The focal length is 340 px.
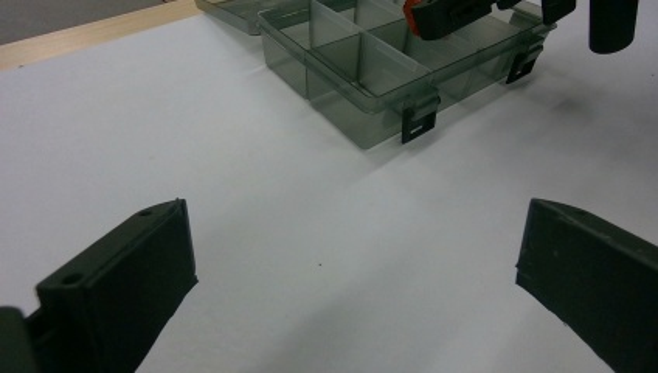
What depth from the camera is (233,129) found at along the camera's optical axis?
229mm

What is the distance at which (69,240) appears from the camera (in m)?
0.171

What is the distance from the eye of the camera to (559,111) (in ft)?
0.841

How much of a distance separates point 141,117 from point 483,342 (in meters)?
0.246

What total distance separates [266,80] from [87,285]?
23.4 cm

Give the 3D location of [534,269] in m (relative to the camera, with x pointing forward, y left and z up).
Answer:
(0.085, -0.052, -0.021)

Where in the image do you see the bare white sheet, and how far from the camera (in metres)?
(235, 193), 0.194 metres

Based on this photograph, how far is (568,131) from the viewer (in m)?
0.242

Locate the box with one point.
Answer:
(365, 86)

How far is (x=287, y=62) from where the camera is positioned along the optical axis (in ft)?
0.800

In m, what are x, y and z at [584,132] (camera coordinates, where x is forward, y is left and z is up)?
(0.241, -0.185, 0.039)

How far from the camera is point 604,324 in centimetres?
6.8

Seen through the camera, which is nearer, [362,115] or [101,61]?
[362,115]

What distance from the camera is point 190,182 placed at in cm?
19.8

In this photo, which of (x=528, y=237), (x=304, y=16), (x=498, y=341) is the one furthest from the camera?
(x=304, y=16)

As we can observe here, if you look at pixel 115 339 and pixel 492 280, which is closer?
pixel 115 339

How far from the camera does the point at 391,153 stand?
220mm

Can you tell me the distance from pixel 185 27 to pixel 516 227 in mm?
325

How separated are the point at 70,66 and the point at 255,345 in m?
0.275
